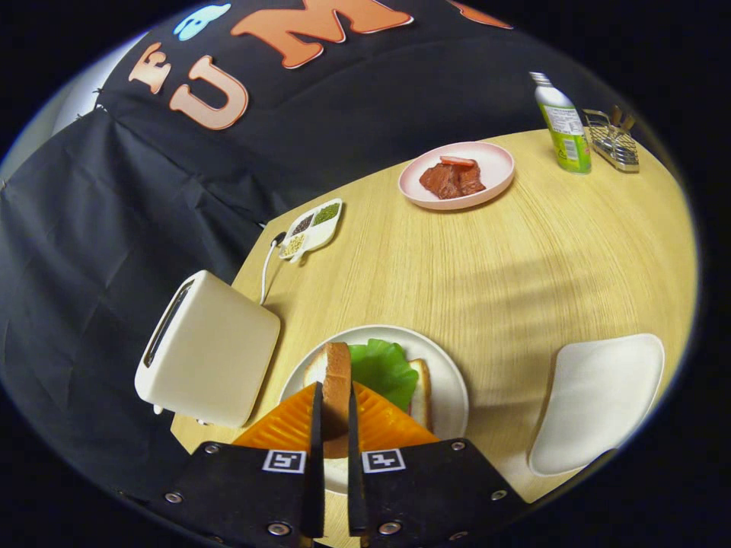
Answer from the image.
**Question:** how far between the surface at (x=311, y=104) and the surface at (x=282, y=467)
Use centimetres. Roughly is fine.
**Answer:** 76 centimetres

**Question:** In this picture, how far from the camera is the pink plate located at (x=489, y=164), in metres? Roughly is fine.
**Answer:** 0.36 metres

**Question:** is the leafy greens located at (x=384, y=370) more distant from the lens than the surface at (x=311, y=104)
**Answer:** no

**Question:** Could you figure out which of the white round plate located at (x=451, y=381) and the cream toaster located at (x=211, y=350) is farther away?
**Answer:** the cream toaster

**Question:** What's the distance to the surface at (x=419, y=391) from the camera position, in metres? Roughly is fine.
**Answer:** 0.18 metres

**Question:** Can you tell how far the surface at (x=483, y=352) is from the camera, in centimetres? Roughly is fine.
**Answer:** 20 centimetres

